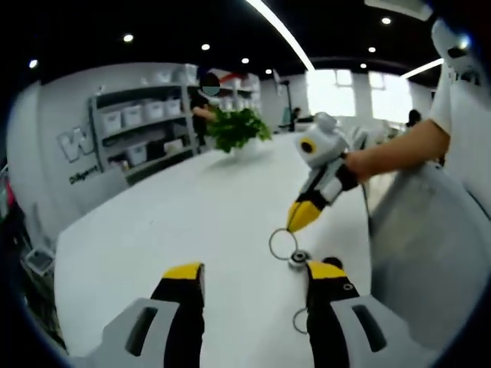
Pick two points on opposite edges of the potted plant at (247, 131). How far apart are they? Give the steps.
Actual size ≈ 35.0 cm
Opposite edges: (208, 131), (270, 132)
Apparent size = √((270 − 208)² + (132 − 131)²) = 62 px
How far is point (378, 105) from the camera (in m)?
3.225
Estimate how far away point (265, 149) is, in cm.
113.6
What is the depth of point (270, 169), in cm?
73.8
